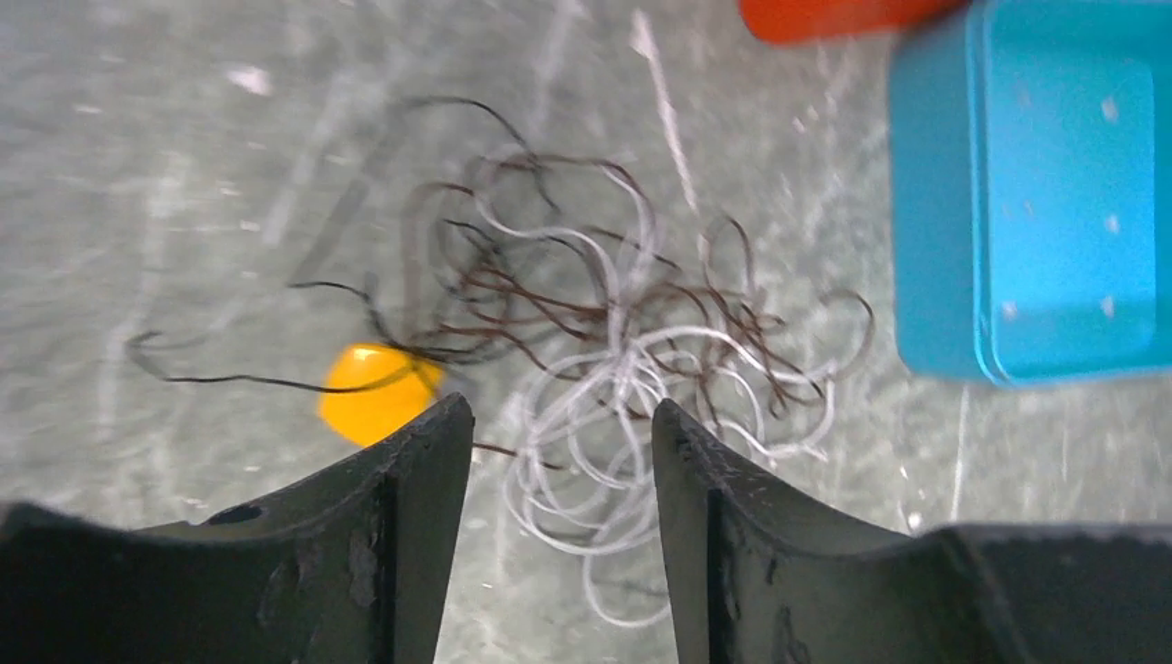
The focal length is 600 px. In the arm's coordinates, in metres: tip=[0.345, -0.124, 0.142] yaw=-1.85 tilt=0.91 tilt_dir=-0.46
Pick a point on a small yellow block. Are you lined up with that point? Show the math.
Small yellow block: pixel (368, 414)
Spot straight below the gripper: (507, 373)
Offset right in the picture: about -0.059 m
Offset up in the picture: about -0.015 m
Picture right, in the arm's axes = (cos(yaw), sin(yaw)) = (cos(-1.85), sin(-1.85)) = (-0.276, -0.961)
Picture up, in the arm's axes = (-sin(yaw), cos(yaw)) = (0.961, -0.276)
Move = offset right * picture right + offset up * picture up = -0.059 * (-0.276, -0.961) + (-0.015) * (0.961, -0.276) = (0.002, 0.061) m
New position = tip + move = (0.345, -0.124) + (0.002, 0.061) = (0.347, -0.063) m
Distance to move = sqrt(0.002^2 + 0.061^2) = 0.061 m
Lined up (within 0.02 m)? 0.061 >= 0.02, so no
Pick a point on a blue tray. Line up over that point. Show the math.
Blue tray: pixel (1031, 82)
Spot straight below the gripper: (507, 373)
Offset right in the picture: about 0.295 m
Offset up in the picture: about 0.166 m
Picture right, in the arm's axes = (cos(yaw), sin(yaw)) = (cos(-1.85), sin(-1.85)) = (-0.276, -0.961)
Picture up, in the arm's axes = (-sin(yaw), cos(yaw)) = (0.961, -0.276)
Move = offset right * picture right + offset up * picture up = 0.295 * (-0.276, -0.961) + 0.166 * (0.961, -0.276) = (0.078, -0.329) m
New position = tip + move = (0.345, -0.124) + (0.078, -0.329) = (0.423, -0.453) m
Distance to move = sqrt(0.078^2 + (-0.329)^2) = 0.338 m
Lined up before moving (within 0.02 m)? 0.338 >= 0.02, so no
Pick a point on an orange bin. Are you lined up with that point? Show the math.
Orange bin: pixel (799, 26)
Spot straight below the gripper: (507, 373)
Offset right in the picture: about 0.136 m
Offset up in the picture: about 0.168 m
Picture right, in the arm's axes = (cos(yaw), sin(yaw)) = (cos(-1.85), sin(-1.85)) = (-0.276, -0.961)
Picture up, in the arm's axes = (-sin(yaw), cos(yaw)) = (0.961, -0.276)
Move = offset right * picture right + offset up * picture up = 0.136 * (-0.276, -0.961) + 0.168 * (0.961, -0.276) = (0.124, -0.177) m
New position = tip + move = (0.345, -0.124) + (0.124, -0.177) = (0.469, -0.301) m
Distance to move = sqrt(0.124^2 + (-0.177)^2) = 0.216 m
Lined up (within 0.02 m)? 0.216 >= 0.02, so no
